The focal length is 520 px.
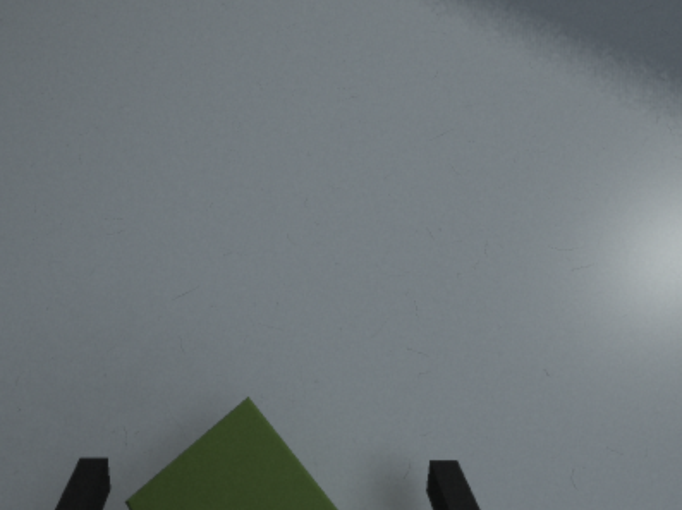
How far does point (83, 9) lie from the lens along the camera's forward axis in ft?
1.346

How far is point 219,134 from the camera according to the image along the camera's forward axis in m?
0.296

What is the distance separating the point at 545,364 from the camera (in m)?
0.204

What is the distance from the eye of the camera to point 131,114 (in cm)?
31.7

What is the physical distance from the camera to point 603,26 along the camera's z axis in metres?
0.315

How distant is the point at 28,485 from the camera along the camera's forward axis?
190 mm

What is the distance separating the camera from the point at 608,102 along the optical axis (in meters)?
0.279

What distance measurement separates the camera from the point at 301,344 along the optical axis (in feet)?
0.707

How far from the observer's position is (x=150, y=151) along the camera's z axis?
0.294 meters
